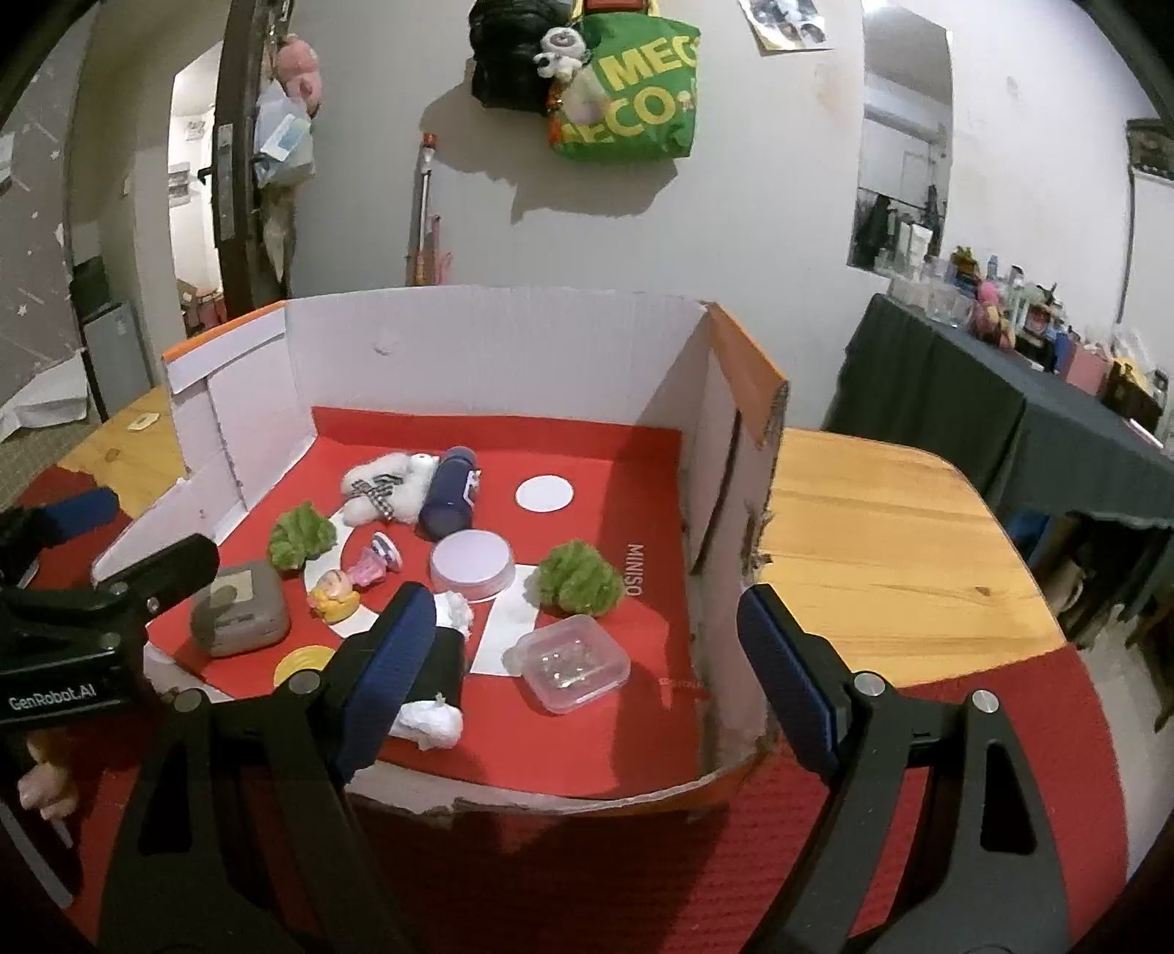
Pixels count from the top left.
* **distance camera to the yellow disc:** 131 millimetres.
* **the fuzzy green ball at (577, 581) width estimate:** 31 millimetres.
